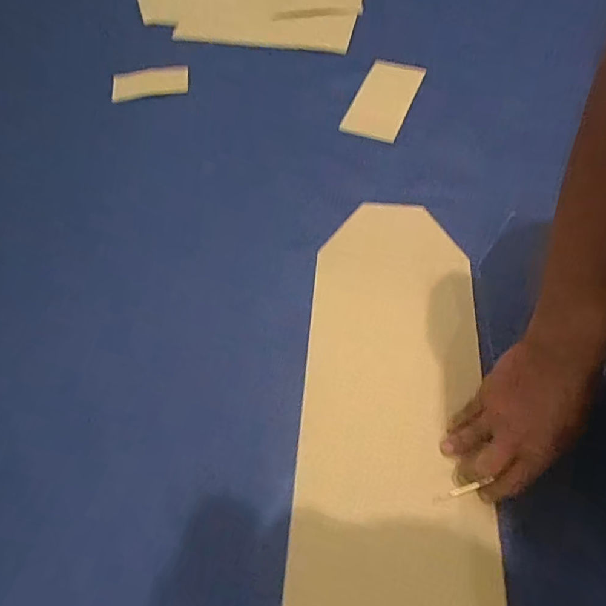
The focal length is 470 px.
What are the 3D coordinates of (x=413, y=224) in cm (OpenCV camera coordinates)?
(13.7, -9.6, 58.1)

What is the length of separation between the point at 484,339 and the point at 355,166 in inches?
11.98

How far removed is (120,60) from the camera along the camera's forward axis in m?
0.74

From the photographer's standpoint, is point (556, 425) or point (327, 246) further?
point (327, 246)

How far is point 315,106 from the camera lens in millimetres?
727

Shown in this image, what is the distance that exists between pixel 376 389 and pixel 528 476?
157 millimetres

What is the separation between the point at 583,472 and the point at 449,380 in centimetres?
15.0

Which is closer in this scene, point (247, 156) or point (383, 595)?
point (383, 595)

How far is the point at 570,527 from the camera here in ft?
1.44

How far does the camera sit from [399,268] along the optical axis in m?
0.54

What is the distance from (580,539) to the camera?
1.418 feet

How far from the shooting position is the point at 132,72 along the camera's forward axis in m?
0.74

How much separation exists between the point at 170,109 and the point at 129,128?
0.227 ft

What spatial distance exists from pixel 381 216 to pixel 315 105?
10.18 inches

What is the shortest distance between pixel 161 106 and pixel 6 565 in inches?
24.44

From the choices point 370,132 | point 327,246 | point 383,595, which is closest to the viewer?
point 383,595

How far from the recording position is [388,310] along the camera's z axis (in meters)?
0.52

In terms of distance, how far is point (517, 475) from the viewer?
1.245 feet

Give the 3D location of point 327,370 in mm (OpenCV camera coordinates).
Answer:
(25, 70, 488)

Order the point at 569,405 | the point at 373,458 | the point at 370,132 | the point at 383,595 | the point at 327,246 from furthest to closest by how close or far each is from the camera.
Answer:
the point at 370,132
the point at 327,246
the point at 373,458
the point at 383,595
the point at 569,405

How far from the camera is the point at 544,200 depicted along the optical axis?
57.4 cm

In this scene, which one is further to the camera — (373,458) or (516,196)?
(516,196)

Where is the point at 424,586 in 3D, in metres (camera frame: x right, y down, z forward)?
(0.102, 0.237, 0.393)
